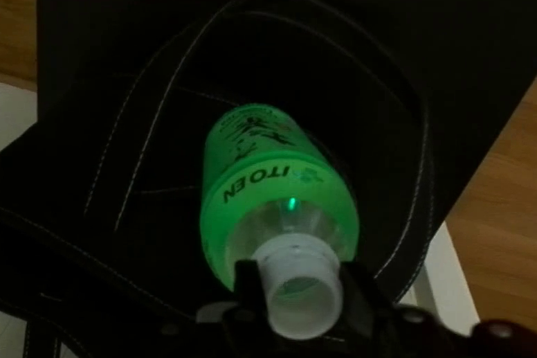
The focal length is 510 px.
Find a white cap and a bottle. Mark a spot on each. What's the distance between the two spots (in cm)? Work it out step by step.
White cap: at (297, 259), depth ≈ 16.3 cm
Bottle: at (279, 212), depth ≈ 18.6 cm
Difference in the image plane ≈ 1.6 cm
Depth difference = 18.6 - 16.3 = 2.3 cm
Total distance = sqrt(difference in the image plane^2 + depth difference^2) = sqrt(1.6^2 + 2.3^2) = 2.8 cm
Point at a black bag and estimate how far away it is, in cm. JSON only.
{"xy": [64, 237], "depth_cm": 37.3}
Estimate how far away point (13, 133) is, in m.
0.992
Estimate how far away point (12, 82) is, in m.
1.128
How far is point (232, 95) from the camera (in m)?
0.568
